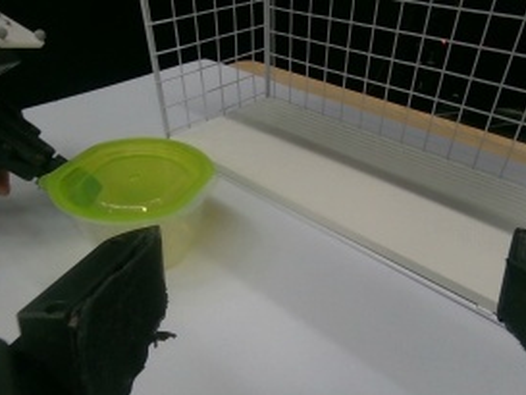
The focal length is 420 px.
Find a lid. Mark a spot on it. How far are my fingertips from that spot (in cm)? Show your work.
Where the fingertips would meet: at (323, 263), depth ~ 11.2 cm
Lid: at (133, 180), depth ~ 31.3 cm
Forward = object depth - fingertip depth = 31.3 - 11.2 = 20.1 cm
Right of the fingertips ~ -12.5 cm
Down from the fingertips ~ -4.7 cm
Straight-line distance = sqrt(forward**2 + right**2 + down**2) = sqrt(20.1**2 + (-12.5)**2 + (-4.7)**2) = 24.1 cm
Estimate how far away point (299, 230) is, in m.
0.34
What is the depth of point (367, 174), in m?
0.38
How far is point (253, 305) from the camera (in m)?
0.28
